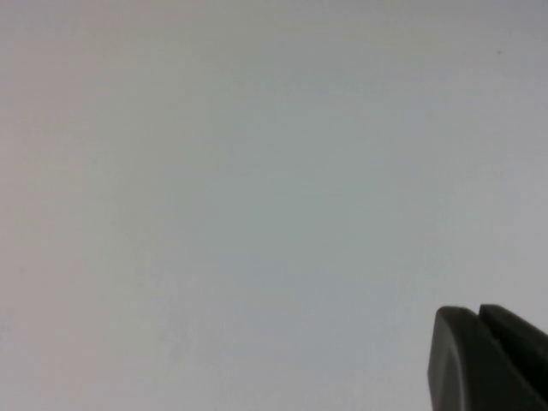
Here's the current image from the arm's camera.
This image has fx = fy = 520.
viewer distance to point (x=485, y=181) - 42.1 cm
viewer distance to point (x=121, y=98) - 43.9 cm
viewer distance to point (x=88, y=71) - 44.3 cm
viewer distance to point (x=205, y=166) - 42.9 cm
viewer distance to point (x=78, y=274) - 41.9 cm
